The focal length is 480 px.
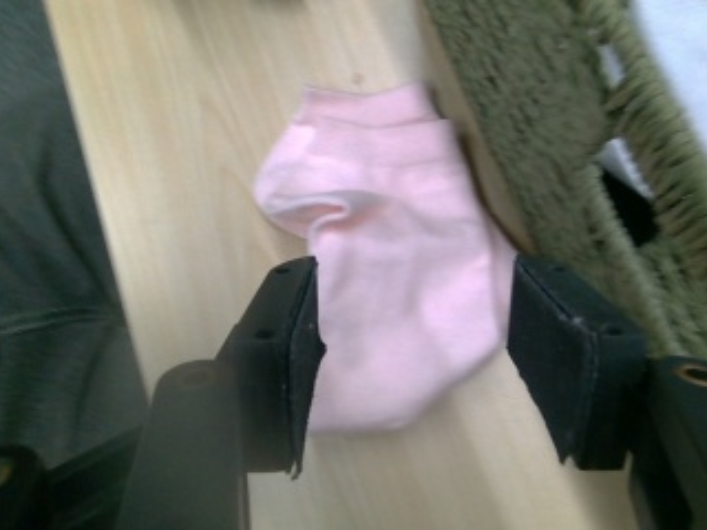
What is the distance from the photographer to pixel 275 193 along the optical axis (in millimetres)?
237

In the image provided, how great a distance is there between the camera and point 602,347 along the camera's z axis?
0.224ft

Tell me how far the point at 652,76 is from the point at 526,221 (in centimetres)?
11.2

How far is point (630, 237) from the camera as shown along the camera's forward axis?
19.9cm

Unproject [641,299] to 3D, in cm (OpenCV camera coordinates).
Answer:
(8.4, 1.0, 13.7)

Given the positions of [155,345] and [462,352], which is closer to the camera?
[462,352]

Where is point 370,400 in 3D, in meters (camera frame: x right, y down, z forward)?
(0.007, 0.055, 0.193)

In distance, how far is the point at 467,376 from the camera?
210 mm

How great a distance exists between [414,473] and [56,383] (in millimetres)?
254

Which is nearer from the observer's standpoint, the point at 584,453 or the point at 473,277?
the point at 584,453

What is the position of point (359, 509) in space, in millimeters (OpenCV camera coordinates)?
(3, 106, 209)

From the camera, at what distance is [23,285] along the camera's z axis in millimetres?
332

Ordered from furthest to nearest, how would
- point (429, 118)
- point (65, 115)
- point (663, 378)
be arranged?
1. point (65, 115)
2. point (429, 118)
3. point (663, 378)

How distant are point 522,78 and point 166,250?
181 mm

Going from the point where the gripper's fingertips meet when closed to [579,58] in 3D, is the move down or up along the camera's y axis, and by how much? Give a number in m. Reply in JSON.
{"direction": "up", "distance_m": 0.059}

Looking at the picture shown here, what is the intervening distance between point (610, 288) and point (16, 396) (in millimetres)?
352

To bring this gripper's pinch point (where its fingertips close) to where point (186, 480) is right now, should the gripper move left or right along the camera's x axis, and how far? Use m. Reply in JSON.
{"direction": "left", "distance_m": 0.032}

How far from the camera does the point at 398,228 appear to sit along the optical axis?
0.200 m

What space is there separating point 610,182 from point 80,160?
0.334 metres

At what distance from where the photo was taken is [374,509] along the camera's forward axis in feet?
0.681

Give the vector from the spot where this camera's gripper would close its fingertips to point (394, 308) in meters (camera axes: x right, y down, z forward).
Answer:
(0.004, 0.011, 0.085)

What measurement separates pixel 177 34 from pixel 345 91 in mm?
102

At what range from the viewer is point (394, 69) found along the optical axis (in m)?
0.240

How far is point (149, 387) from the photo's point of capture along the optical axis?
23.2 centimetres

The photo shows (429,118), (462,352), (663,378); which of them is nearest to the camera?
(663,378)

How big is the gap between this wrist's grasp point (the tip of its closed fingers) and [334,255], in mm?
80

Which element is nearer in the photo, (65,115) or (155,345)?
(155,345)
